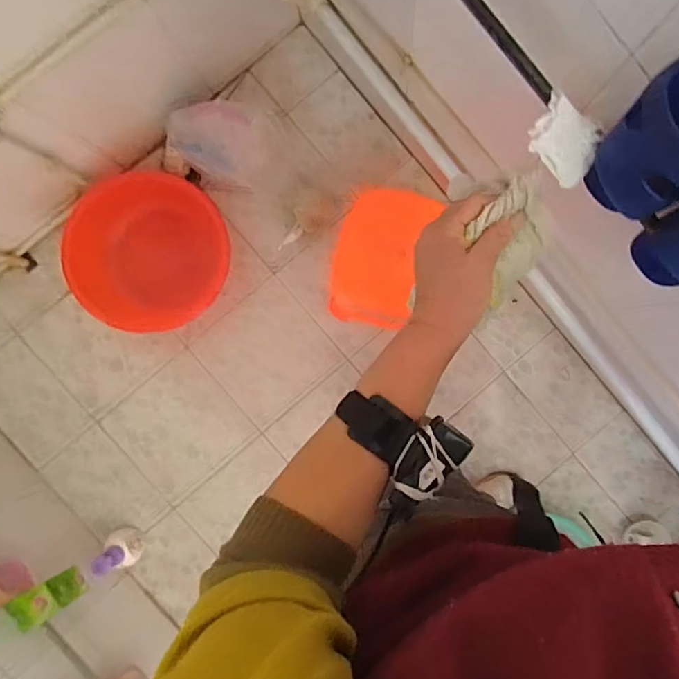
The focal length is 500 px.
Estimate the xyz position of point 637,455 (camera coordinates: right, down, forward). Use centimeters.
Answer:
(76.9, 29.6, 117.8)

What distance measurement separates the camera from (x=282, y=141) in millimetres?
1163

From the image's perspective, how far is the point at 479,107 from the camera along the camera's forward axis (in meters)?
0.87

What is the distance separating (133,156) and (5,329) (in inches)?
19.95

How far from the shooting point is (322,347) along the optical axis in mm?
1287

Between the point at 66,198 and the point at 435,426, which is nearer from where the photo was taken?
the point at 435,426

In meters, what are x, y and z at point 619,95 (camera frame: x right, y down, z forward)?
(0.296, -0.258, 0.487)

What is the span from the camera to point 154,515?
131.5 centimetres

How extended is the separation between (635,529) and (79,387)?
143.2cm

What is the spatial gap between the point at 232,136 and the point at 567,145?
2.604 feet

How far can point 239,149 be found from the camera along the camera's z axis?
1.12 metres

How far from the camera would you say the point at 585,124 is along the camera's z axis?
493 mm

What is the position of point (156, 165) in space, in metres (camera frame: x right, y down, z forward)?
(-0.424, -0.422, 1.307)

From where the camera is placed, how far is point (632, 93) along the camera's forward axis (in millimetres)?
472

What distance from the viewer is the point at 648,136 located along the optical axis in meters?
0.42

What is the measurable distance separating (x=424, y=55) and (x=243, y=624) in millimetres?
888

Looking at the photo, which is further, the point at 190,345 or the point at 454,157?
the point at 190,345

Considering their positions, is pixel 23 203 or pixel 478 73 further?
pixel 23 203

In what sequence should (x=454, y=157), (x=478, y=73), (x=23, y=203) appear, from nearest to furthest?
(x=478, y=73)
(x=454, y=157)
(x=23, y=203)

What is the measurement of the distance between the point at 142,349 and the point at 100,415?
0.19m

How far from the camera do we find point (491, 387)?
125.6cm

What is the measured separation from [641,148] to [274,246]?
1.02 m

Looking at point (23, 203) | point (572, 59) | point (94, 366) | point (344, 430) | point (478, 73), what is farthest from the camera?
point (94, 366)
